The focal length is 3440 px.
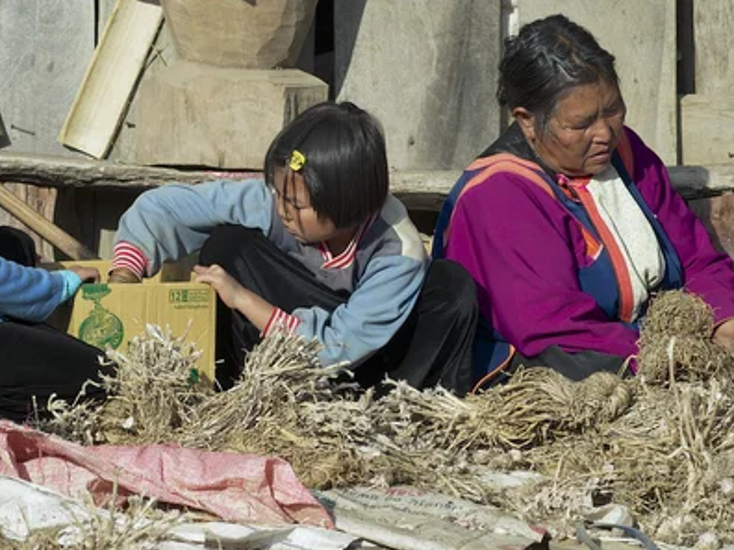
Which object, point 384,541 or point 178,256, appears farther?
point 178,256

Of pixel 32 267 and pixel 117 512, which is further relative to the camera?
pixel 32 267

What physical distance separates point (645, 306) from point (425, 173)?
129cm

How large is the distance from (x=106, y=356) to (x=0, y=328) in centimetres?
27

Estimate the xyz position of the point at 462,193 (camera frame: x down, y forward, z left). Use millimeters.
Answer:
(-224, 9474, -263)

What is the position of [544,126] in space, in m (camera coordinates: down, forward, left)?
(-0.40, 9.31, -0.48)

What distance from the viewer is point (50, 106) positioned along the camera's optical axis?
11.2 meters

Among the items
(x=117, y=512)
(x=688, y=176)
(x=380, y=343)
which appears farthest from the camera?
(x=688, y=176)

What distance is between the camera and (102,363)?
8.40 meters

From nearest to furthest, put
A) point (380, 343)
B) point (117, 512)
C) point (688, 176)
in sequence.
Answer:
point (117, 512) < point (380, 343) < point (688, 176)

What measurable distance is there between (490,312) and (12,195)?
1.46 metres

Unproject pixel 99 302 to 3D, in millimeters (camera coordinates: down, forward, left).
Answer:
(70, 8669, 675)

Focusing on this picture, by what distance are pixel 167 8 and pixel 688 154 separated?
174 centimetres

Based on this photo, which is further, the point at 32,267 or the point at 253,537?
the point at 32,267

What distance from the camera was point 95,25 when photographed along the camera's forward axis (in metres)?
11.2

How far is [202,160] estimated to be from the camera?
1040 cm

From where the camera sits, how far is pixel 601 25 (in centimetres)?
1095

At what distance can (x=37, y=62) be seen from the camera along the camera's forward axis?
11.2m

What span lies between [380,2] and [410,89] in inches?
11.6

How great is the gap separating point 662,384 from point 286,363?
3.17 feet

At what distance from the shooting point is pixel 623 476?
315 inches

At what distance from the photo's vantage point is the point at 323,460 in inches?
317

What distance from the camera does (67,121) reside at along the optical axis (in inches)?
434
